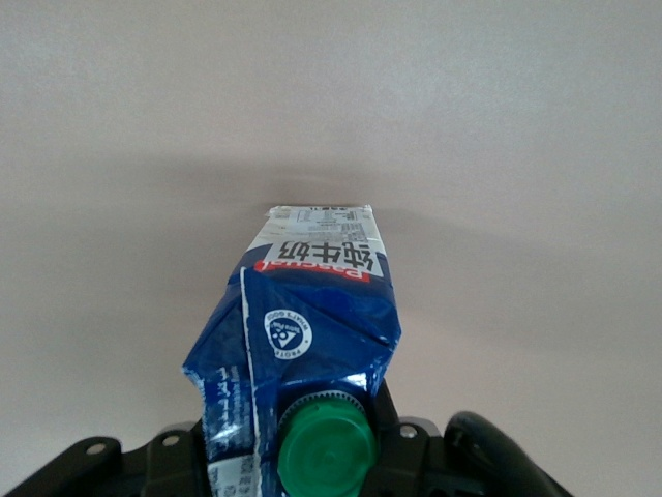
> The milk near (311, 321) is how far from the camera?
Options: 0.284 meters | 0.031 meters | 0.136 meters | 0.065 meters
0.136 meters
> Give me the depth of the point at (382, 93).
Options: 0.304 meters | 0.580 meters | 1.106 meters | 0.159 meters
0.304 meters
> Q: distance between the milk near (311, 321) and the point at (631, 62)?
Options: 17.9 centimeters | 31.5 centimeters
31.5 centimeters
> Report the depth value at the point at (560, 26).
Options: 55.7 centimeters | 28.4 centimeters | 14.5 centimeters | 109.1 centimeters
28.4 centimeters
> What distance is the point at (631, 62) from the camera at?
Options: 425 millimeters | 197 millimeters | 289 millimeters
289 millimeters
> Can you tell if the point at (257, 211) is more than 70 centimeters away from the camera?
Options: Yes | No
No
